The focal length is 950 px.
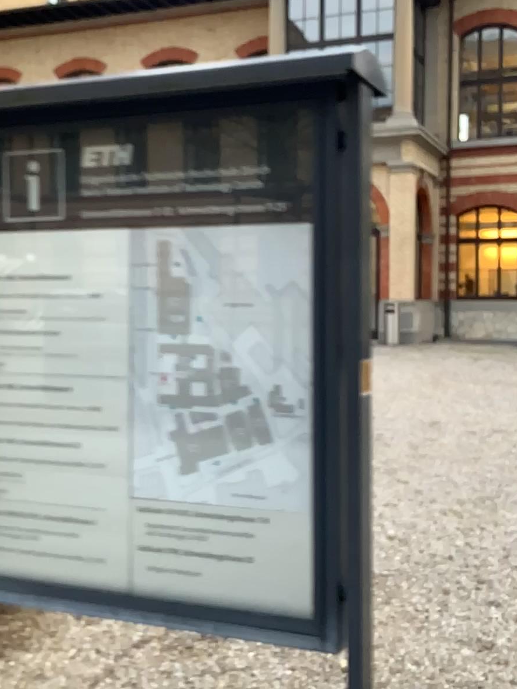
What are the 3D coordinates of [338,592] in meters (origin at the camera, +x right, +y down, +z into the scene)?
(0.16, 0.50, 1.93)

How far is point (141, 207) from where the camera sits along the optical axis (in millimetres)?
2030

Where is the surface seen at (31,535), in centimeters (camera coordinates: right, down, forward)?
(-52, 44, 217)

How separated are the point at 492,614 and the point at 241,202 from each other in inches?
122

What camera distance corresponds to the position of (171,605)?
200 cm

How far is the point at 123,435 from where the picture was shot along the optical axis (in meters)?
2.06

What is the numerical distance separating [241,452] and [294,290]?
1.16 ft

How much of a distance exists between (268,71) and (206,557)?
1.00 meters

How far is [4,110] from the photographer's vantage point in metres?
2.09

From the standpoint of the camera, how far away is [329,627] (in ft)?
6.22

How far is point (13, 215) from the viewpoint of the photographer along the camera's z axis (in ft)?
7.07

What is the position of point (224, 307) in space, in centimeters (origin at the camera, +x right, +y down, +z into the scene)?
(-7, -8, 195)

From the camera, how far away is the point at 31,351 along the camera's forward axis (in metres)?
2.14

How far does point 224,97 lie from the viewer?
188 cm

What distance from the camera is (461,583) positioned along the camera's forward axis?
4787 millimetres
